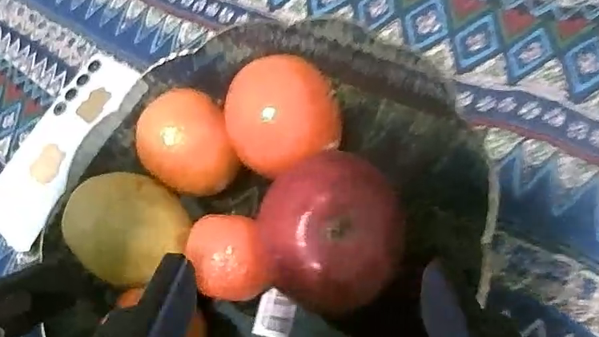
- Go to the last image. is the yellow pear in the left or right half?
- Left.
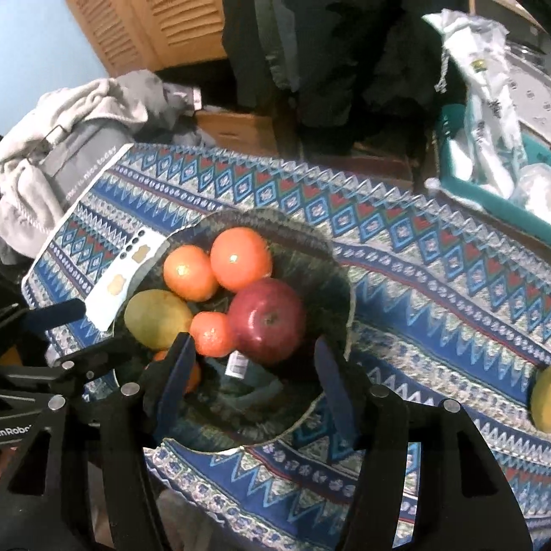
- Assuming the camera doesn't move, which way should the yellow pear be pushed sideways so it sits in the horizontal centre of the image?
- Right.
